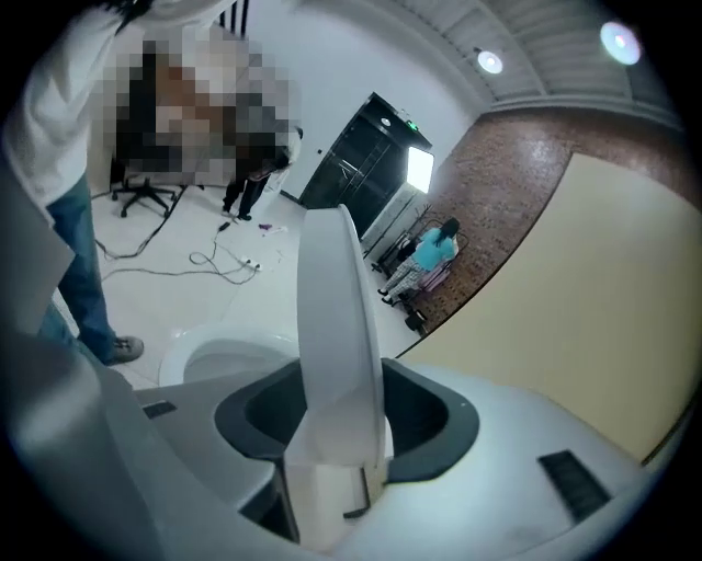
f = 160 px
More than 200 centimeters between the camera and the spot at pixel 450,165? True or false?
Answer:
true
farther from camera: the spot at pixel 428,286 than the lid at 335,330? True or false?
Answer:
true
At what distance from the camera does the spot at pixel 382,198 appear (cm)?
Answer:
Estimated at 388.4 centimeters.
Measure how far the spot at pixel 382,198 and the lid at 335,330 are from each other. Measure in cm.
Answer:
I'd say 438.7 centimeters.
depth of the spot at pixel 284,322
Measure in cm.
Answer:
Approximately 106.7 centimeters.
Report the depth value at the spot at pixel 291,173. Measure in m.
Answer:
It's about 3.254 meters away.
